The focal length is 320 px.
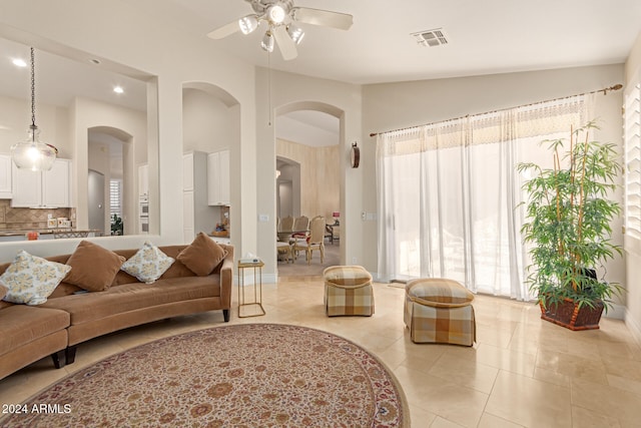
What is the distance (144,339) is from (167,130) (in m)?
2.52

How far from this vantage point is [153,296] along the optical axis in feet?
9.92

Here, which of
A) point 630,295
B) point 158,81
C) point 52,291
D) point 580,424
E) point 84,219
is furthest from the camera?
point 84,219

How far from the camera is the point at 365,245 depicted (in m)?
5.45

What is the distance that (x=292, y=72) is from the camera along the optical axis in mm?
5145

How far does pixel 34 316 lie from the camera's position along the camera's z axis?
7.52ft

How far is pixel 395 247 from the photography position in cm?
509

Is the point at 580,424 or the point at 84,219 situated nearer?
the point at 580,424

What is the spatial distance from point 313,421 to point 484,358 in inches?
61.1

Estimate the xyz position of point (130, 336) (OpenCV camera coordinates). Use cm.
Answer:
(-183, 118, 305)

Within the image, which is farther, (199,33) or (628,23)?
(199,33)

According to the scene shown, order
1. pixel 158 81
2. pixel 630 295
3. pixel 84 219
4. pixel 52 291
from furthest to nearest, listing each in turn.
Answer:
pixel 84 219
pixel 158 81
pixel 630 295
pixel 52 291

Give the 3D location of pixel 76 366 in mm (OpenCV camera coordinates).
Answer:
(-1900, 1186, 2463)

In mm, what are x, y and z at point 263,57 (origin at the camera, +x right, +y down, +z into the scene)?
(-850, -2347, 4750)

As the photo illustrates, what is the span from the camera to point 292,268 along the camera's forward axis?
21.8 ft

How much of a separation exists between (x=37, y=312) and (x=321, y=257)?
5.59 metres

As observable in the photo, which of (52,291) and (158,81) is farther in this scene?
(158,81)

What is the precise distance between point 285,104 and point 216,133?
6.28ft

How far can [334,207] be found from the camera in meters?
11.2

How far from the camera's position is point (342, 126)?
18.0 feet

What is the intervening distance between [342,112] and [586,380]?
455 centimetres

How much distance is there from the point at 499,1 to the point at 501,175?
1.99 meters

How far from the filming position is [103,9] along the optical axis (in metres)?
3.46
